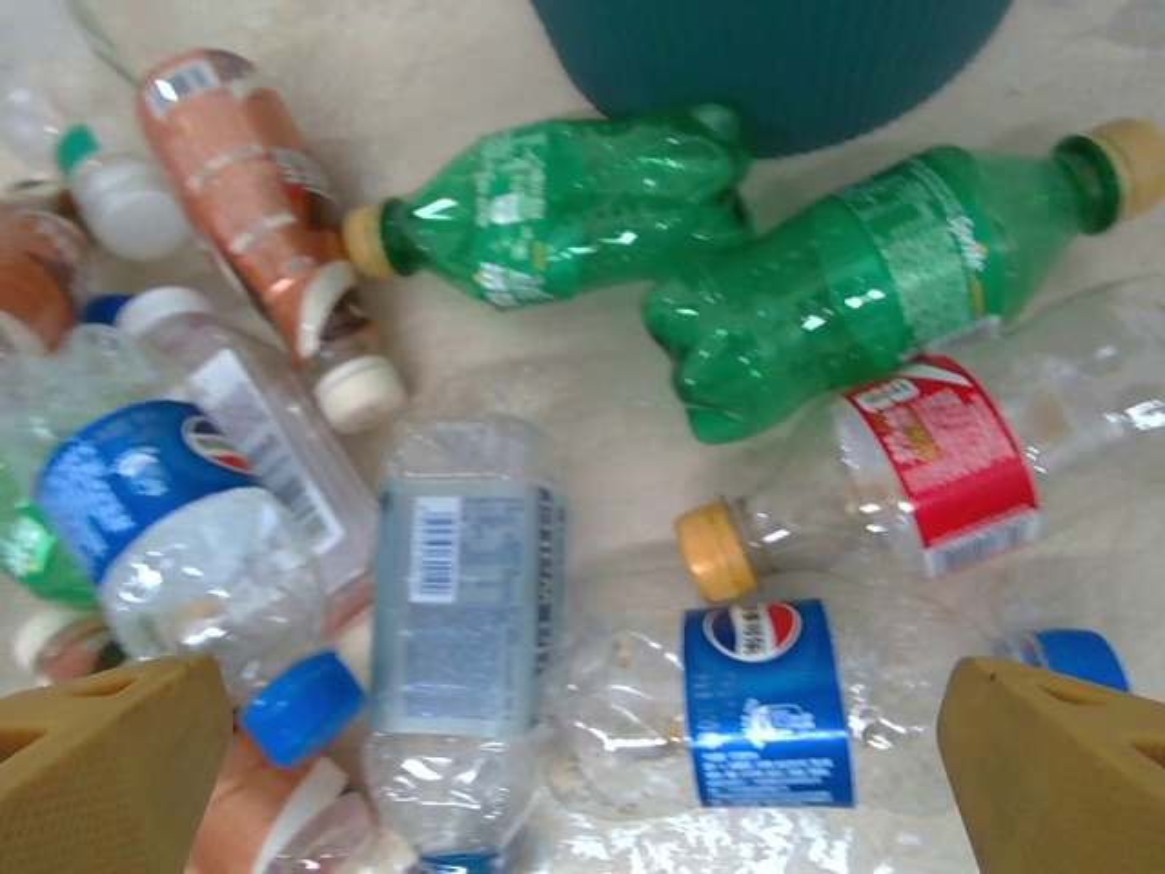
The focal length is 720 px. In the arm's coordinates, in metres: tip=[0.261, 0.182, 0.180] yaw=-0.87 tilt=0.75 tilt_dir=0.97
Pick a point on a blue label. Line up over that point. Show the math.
Blue label: pixel (767, 701)
Going straight down, the gripper lands at: (685, 650)
Offset right in the image ≈ 0.022 m
Offset up in the image ≈ -0.013 m
Image right, in the arm's axes = (cos(yaw), sin(yaw)) = (cos(-0.87), sin(-0.87)) = (0.645, -0.764)
Image up, in the arm's axes = (-sin(yaw), cos(yaw)) = (0.764, 0.645)
Move = offset right · image right + offset up · image up = 0.022 · (0.645, -0.764) + (-0.013) · (0.764, 0.645) = (0.004, -0.025) m
Target = tip + move = (0.261, 0.182) + (0.004, -0.025) = (0.265, 0.157) m
Distance to move = √(0.004² + (-0.025)²) = 0.025 m
Lined up already (within 0.02 m)? 0.025 ≥ 0.02, so no
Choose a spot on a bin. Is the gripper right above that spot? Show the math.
Bin: pixel (783, 55)
Going straight down, the gripper lands at: (685, 650)
Offset right in the image ≈ 0.038 m
Offset up in the image ≈ 0.180 m
Image right, in the arm's axes = (cos(yaw), sin(yaw)) = (cos(-0.87), sin(-0.87)) = (0.645, -0.764)
Image up, in the arm's axes = (-sin(yaw), cos(yaw)) = (0.764, 0.645)
Move = offset right · image right + offset up · image up = 0.038 · (0.645, -0.764) + 0.180 · (0.764, 0.645) = (0.162, 0.087) m
Target = tip + move = (0.261, 0.182) + (0.162, 0.087) = (0.423, 0.269) m
Distance to move = √(0.162² + 0.087²) = 0.184 m
Lined up (within 0.02 m)? 0.184 ≥ 0.02, so no
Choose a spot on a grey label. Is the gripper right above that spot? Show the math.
Grey label: pixel (455, 638)
Going straight down, the gripper lands at: (685, 650)
Offset right in the image ≈ -0.068 m
Offset up in the image ≈ 0.003 m
Image right, in the arm's axes = (cos(yaw), sin(yaw)) = (cos(-0.87), sin(-0.87)) = (0.645, -0.764)
Image up, in the arm's axes = (-sin(yaw), cos(yaw)) = (0.764, 0.645)
Move = offset right · image right + offset up · image up = -0.068 · (0.645, -0.764) + 0.003 · (0.764, 0.645) = (-0.042, 0.054) m
Target = tip + move = (0.261, 0.182) + (-0.042, 0.054) = (0.219, 0.236) m
Distance to move = √((-0.042)² + 0.054²) = 0.068 m
Lined up (within 0.02 m)? 0.068 ≥ 0.02, so no
